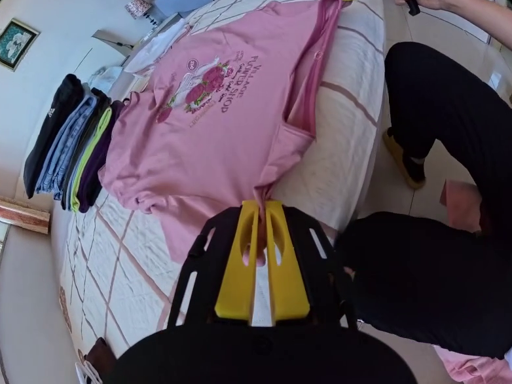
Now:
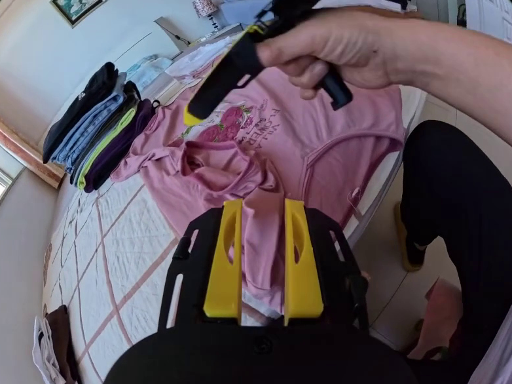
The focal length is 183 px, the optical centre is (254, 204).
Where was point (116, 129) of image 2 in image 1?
[96, 135]
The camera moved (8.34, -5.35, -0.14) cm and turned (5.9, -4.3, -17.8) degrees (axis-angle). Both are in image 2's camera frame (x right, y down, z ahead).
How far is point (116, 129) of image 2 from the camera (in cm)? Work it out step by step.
In image 1: (96, 135)
Lens distortion: too large to triangulate
Estimated depth ≈ 46.6 cm
